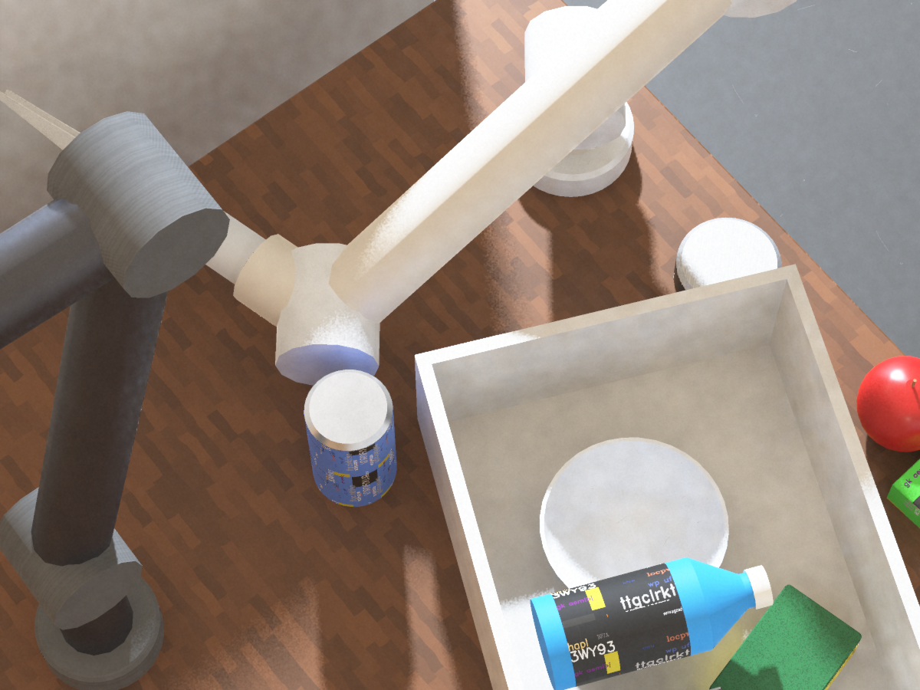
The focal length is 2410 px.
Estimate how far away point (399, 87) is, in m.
2.04
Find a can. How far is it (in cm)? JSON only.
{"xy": [351, 437], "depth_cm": 177.3}
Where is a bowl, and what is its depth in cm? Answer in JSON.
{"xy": [630, 511], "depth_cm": 187.1}
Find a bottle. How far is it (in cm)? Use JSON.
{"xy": [642, 619], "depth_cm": 172.0}
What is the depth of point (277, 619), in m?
1.84
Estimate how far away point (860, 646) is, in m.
1.83
